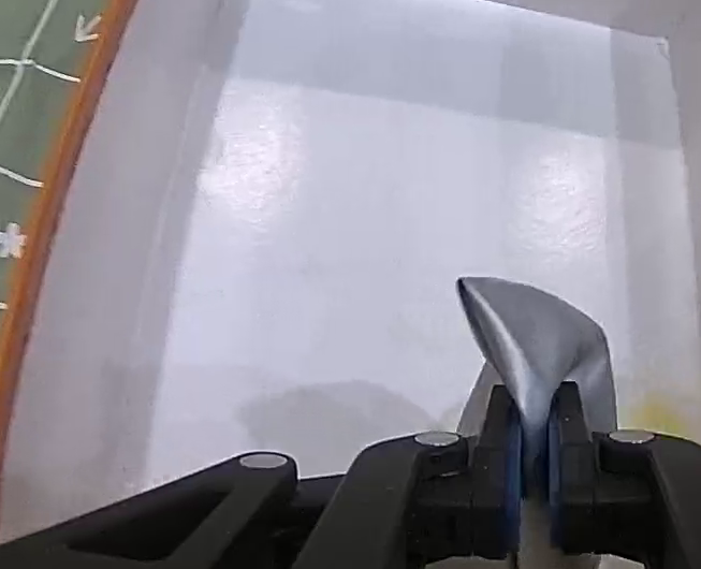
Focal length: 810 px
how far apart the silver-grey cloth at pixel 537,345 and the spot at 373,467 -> 43 mm.
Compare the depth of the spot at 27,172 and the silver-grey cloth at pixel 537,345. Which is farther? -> The spot at 27,172.
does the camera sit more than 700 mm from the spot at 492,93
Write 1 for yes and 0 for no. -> 0
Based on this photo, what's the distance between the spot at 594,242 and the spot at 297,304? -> 117 mm.
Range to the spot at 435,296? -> 286 mm.
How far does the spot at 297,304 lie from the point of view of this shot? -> 280 mm.
